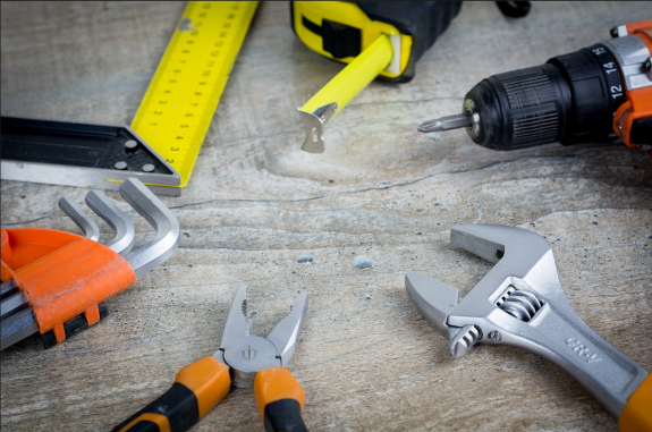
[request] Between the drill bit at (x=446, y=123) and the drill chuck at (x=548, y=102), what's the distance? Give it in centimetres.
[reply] 5.6
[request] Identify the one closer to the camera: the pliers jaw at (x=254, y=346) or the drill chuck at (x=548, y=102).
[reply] pliers jaw
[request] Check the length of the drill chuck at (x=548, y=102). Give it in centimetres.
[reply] 8.7
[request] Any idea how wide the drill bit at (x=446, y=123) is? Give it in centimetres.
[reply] 0.7
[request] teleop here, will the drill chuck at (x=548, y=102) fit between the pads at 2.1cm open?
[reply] No
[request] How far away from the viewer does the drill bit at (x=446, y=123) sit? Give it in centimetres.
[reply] 57.4
